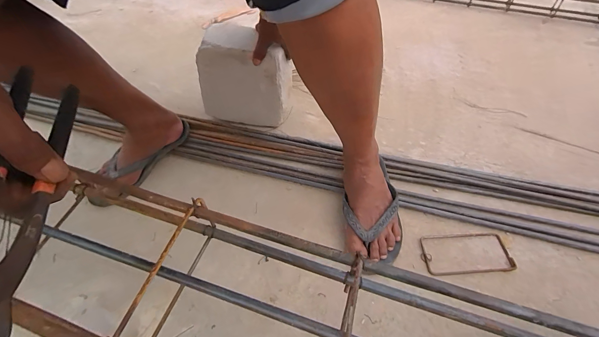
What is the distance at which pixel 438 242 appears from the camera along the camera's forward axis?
0.548 m

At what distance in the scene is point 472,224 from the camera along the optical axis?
57.2 centimetres

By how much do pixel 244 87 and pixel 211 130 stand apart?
0.520 ft

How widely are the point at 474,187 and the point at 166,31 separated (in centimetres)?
116.7

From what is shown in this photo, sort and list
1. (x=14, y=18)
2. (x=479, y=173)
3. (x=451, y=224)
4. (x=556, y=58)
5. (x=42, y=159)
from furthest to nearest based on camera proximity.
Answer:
(x=556, y=58) → (x=479, y=173) → (x=451, y=224) → (x=14, y=18) → (x=42, y=159)

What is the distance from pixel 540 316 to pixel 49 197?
37.9 centimetres

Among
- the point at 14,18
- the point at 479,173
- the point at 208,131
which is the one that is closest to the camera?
the point at 14,18

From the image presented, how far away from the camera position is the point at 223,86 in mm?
662

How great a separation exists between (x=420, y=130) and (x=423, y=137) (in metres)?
0.023

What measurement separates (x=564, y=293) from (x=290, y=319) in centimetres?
51.9

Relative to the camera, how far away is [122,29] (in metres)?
1.124

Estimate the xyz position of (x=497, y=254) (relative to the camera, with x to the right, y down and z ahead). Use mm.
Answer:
(361, 158, 534)

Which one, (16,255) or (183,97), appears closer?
(16,255)

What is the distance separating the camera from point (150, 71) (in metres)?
0.939

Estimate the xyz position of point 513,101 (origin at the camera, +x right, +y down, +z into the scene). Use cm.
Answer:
(60.9, -19.0, 83.1)

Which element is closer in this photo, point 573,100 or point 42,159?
point 42,159

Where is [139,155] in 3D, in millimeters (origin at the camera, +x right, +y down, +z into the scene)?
(-333, -27, 597)

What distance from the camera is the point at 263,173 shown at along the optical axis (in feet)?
2.146

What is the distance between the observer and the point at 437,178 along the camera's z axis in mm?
638

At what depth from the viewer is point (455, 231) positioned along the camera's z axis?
565mm

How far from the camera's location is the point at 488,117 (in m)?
0.772

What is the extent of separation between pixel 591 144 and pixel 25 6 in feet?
3.703

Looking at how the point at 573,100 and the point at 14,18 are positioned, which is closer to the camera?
the point at 14,18
